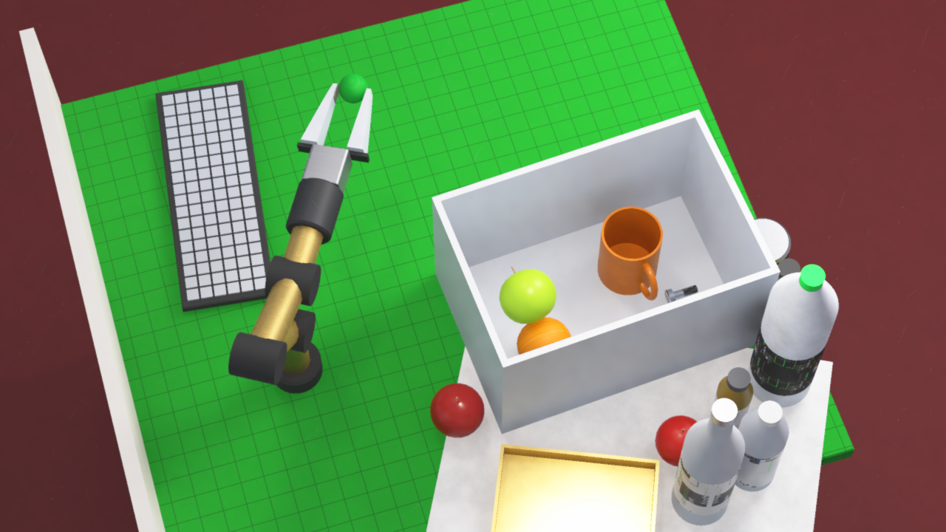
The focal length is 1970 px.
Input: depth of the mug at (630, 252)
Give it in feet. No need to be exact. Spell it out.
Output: Nine feet
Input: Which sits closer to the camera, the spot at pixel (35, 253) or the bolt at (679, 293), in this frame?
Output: The bolt at (679, 293)
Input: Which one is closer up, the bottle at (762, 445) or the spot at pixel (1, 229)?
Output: The bottle at (762, 445)
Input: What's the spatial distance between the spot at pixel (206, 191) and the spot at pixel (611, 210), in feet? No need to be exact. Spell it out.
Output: Two feet
